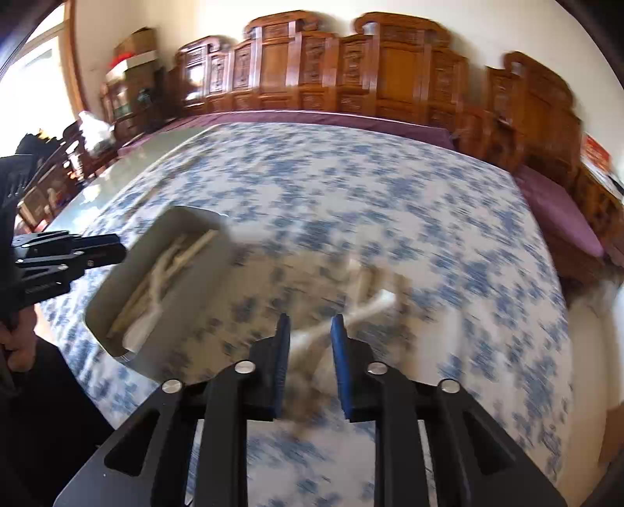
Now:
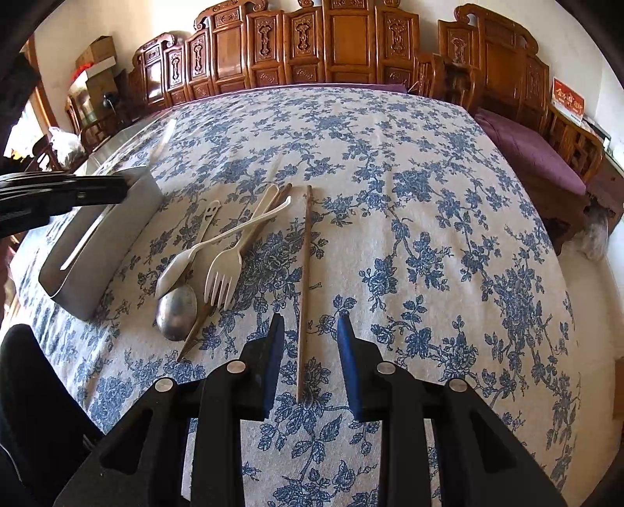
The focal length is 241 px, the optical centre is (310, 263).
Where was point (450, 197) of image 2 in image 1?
[504, 293]
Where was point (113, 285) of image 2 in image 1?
[187, 346]
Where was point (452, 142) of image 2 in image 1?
[505, 224]
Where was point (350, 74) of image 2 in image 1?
[394, 111]
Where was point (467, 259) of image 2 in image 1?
[509, 353]
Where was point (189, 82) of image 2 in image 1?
[231, 91]
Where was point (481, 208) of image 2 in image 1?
[525, 303]
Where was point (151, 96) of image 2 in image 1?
[189, 98]
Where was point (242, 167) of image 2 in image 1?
[323, 233]
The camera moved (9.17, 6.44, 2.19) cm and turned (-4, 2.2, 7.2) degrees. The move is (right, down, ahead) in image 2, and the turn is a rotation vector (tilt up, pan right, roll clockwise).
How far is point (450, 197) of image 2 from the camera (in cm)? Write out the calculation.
Match in image 1: (504, 293)
Lens distortion: too large to triangulate
Depth by eye ~ 23.1 cm
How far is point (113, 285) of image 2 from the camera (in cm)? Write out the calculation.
Match in image 1: (187, 346)
Lens distortion: too large to triangulate
Depth by eye ~ 20.0 cm
